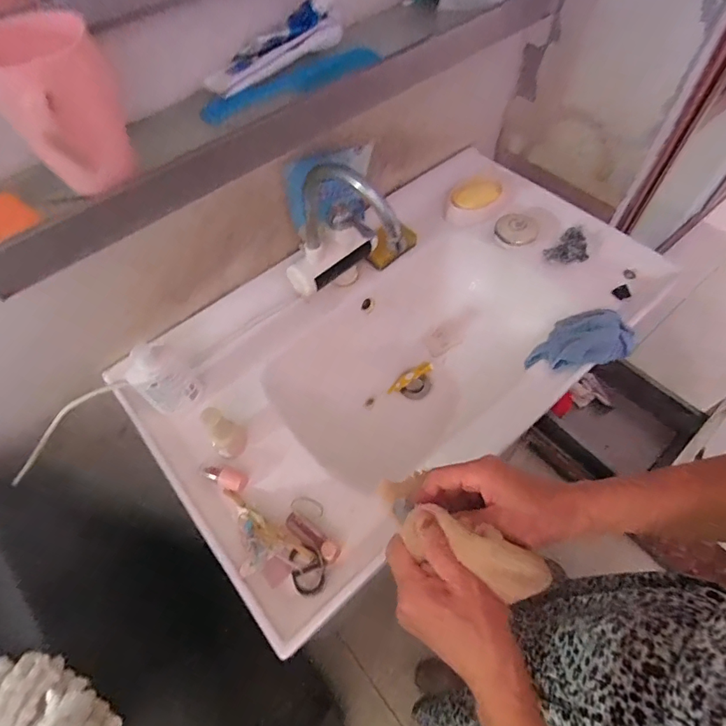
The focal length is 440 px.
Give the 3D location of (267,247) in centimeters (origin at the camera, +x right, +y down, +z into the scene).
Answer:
(-15.2, -18.5, 69.9)

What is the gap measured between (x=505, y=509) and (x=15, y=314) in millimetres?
660

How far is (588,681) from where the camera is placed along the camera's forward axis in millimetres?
390

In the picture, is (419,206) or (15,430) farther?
(419,206)

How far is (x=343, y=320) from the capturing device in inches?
30.81

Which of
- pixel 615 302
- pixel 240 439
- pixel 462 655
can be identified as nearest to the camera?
pixel 462 655

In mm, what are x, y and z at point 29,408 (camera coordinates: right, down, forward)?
(-474, 65, 622)

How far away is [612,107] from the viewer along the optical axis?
743 mm

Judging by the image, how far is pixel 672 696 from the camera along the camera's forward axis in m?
0.307

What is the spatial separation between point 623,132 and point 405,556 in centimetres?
80.3

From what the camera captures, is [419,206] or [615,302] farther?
[419,206]

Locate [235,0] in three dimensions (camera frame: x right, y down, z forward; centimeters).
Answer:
(-12.9, -36.6, 44.1)

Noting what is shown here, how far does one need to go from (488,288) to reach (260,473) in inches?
20.03

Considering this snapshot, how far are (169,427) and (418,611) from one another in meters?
0.433

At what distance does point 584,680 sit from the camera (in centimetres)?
39.5

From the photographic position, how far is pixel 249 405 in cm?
68.2

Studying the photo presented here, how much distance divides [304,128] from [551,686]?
642 mm

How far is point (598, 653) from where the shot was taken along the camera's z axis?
400 millimetres

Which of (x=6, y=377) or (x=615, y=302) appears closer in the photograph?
(x=6, y=377)

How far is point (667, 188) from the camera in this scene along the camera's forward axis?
1945mm

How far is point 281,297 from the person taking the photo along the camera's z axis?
73.6cm

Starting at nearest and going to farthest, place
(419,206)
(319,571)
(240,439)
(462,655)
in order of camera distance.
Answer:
(462,655) < (319,571) < (240,439) < (419,206)

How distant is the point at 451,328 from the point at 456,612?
0.566 meters
